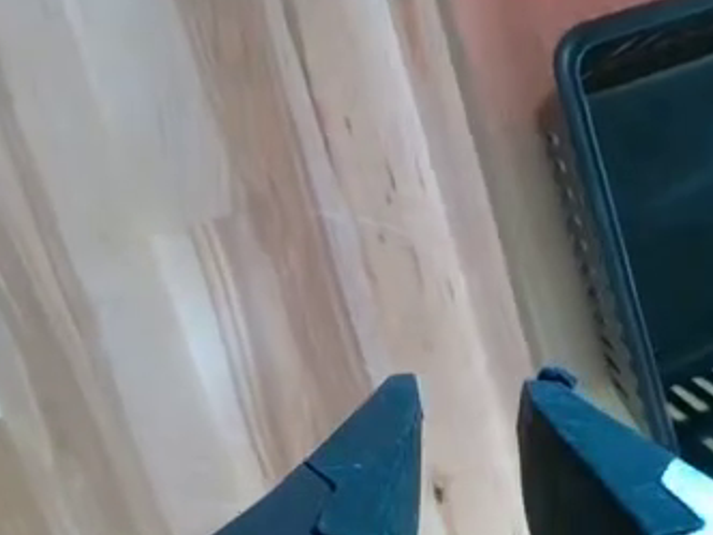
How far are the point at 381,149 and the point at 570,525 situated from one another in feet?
0.876

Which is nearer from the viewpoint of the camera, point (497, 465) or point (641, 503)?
point (641, 503)

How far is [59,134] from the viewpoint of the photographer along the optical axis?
31.2 centimetres

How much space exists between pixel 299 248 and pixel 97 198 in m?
0.092

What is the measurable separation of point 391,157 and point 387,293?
0.066m

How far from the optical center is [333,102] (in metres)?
0.326

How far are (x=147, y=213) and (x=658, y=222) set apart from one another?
253 mm

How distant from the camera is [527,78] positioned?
0.612 ft

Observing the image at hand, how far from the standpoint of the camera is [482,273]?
13.68 inches

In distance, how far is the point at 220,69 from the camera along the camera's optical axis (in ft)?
1.041

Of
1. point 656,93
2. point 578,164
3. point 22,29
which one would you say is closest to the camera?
point 578,164

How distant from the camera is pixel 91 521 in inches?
13.27

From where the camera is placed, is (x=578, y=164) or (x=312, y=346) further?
(x=312, y=346)

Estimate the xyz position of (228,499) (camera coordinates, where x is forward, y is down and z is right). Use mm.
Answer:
(345, 115, -62)

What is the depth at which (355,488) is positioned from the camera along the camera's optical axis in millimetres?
68

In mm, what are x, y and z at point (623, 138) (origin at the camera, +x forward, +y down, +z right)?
(342, -65, 135)

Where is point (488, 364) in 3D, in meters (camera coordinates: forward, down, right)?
(0.355, 0.050, 0.069)

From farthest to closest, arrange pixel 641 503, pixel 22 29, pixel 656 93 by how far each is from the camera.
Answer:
pixel 656 93
pixel 22 29
pixel 641 503

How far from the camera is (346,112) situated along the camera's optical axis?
12.89 inches

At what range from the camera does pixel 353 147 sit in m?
0.330

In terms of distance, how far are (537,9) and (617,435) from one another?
5.42 inches

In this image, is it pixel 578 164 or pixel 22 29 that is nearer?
pixel 578 164

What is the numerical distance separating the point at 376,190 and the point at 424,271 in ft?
0.152
